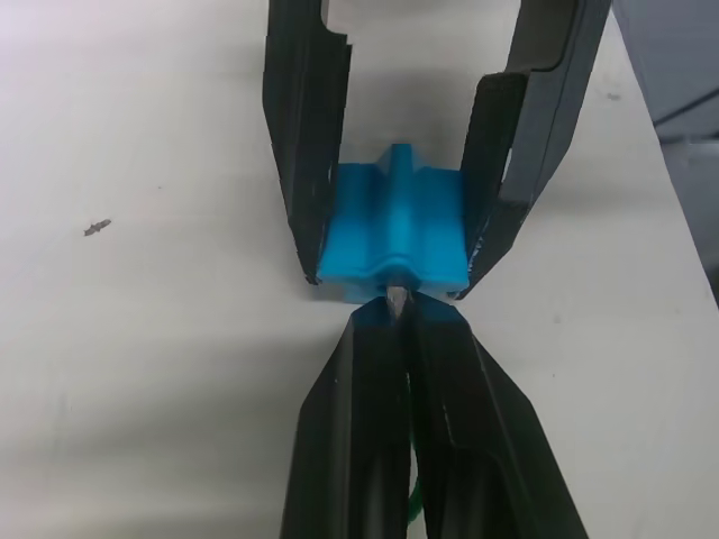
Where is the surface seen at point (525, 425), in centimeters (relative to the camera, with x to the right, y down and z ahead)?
(2.4, 2.3, 6.4)

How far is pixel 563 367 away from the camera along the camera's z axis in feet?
0.339

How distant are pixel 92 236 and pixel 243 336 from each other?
5.5 centimetres

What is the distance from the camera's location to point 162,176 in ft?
0.415

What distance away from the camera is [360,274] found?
0.094 meters

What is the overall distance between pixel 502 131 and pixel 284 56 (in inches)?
1.74

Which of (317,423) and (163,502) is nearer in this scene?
(317,423)

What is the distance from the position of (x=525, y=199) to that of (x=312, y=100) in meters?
0.045

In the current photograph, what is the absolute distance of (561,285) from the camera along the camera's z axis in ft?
0.361

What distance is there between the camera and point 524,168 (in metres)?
0.083

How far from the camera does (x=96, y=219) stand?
0.403 feet

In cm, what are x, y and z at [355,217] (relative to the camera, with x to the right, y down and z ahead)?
(-0.1, -1.1, 10.1)

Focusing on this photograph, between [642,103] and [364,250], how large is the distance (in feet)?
0.349

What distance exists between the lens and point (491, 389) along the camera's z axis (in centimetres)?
6.6

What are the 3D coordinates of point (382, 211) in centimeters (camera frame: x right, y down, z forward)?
(0.5, -1.2, 9.8)

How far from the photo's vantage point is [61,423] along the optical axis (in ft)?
0.323

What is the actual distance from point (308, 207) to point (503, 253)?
0.138ft

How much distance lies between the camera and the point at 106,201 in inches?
4.92

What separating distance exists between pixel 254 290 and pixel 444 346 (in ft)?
0.182

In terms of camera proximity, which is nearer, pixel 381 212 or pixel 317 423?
pixel 317 423
